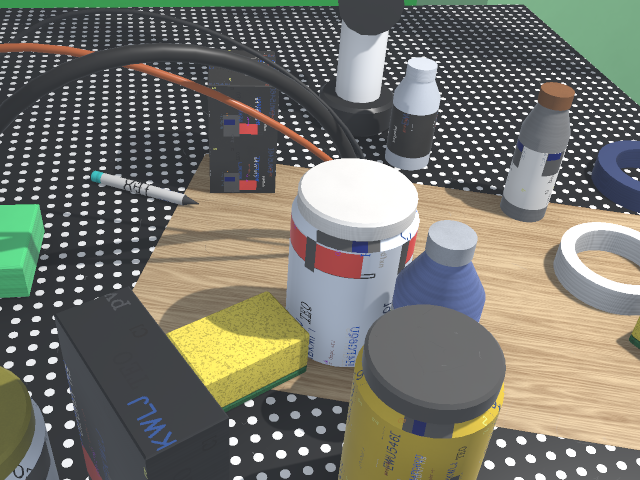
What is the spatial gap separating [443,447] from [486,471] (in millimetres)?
138

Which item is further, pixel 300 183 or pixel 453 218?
pixel 453 218

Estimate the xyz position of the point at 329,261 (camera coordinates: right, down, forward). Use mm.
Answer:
(6, 14, 482)

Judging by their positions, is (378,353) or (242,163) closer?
(378,353)

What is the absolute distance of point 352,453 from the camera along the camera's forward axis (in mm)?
410

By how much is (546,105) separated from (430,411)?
38.7cm

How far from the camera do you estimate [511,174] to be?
27.62 inches

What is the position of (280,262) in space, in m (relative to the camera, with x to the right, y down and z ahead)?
(-0.035, 0.020, 0.639)

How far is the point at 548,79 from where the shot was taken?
98.2cm

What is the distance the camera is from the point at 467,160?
0.800m

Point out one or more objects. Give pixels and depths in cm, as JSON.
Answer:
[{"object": "jar", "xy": [347, 252], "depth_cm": 47.3}]

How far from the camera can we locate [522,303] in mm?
619

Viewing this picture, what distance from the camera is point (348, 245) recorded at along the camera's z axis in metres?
0.473

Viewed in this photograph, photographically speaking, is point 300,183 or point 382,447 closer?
point 382,447

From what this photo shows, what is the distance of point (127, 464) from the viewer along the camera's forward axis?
30.3 cm

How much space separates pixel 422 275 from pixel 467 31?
746mm

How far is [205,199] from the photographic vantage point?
706mm

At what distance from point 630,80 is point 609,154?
5.148 ft
